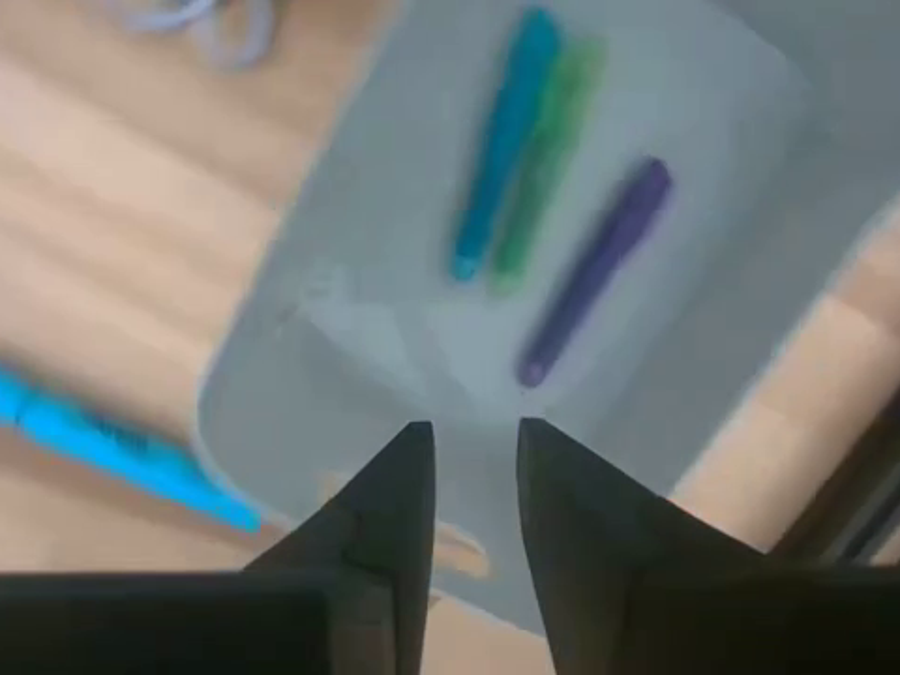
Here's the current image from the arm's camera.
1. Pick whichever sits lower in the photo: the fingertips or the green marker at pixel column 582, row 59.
The fingertips.
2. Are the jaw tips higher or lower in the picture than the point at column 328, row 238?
Lower.
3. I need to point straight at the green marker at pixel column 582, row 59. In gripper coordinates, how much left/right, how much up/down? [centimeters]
Right 4.3 cm; up 7.3 cm.
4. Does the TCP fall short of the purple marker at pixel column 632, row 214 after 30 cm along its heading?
No.
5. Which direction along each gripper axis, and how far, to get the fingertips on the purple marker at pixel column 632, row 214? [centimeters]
Right 6.5 cm; up 2.2 cm; forward 12.2 cm.
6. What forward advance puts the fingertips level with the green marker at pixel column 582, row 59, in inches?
Around 5.0 in.
